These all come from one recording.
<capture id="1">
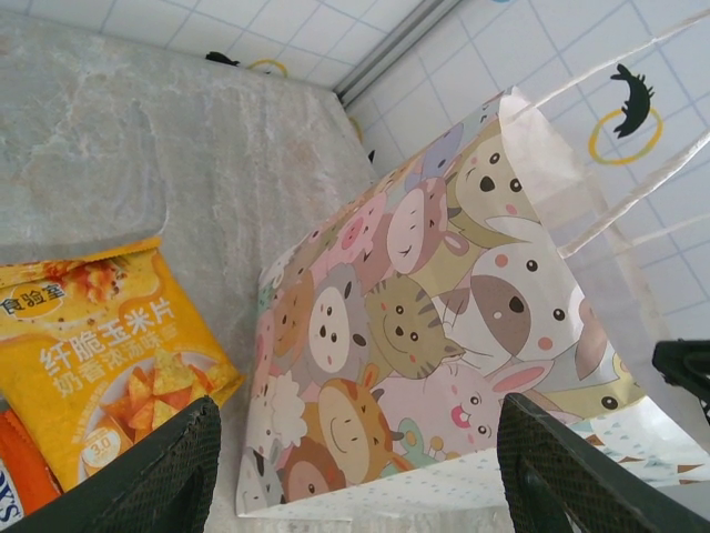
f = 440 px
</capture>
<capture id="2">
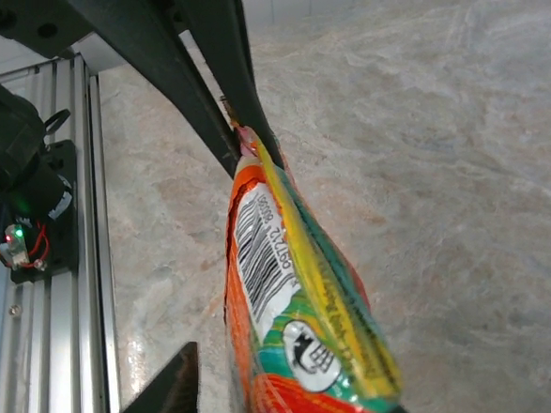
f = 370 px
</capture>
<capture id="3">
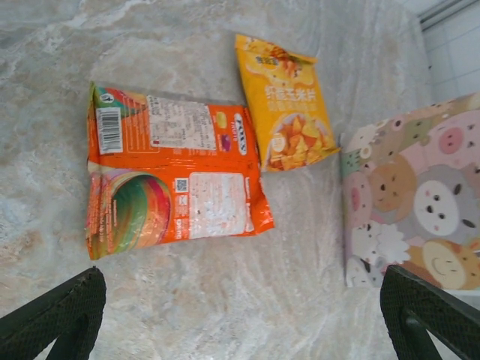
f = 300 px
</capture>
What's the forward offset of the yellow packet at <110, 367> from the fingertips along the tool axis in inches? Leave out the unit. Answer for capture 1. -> 5.3
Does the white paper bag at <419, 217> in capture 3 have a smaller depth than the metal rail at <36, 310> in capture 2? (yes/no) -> Yes
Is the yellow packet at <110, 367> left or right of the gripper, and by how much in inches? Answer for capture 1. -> left: 5.9
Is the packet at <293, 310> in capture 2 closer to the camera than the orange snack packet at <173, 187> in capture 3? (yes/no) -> Yes
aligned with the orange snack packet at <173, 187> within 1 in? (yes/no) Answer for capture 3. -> No
